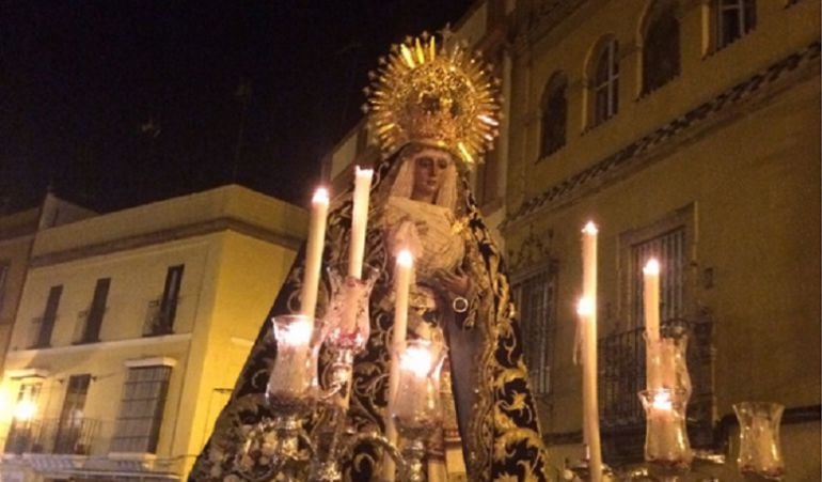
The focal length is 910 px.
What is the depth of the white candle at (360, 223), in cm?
241.0
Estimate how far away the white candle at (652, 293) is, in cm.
251.8
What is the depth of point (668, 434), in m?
2.232
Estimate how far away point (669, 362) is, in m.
2.377
